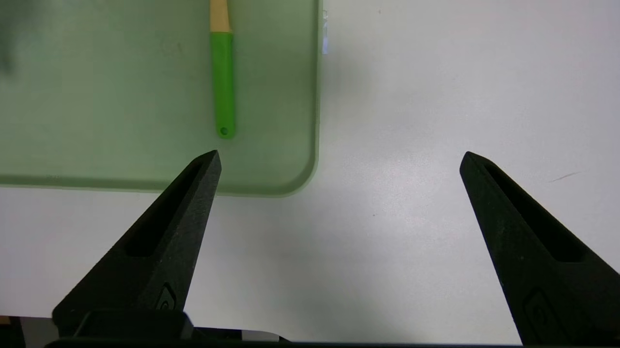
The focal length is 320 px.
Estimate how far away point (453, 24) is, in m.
0.23
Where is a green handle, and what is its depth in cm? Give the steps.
Location: (220, 37)
Edges: (221, 32), (224, 138)
Size in pixels = √((224 − 221)² + (138 − 32)²) = 106 px
Actual size ≈ 7.6 cm
Distance = focal length × actual size ÷ size in pixels = 320 × 7.6 ÷ 106 = 22.9 cm
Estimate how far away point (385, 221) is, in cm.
26.6
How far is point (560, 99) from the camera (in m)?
0.23
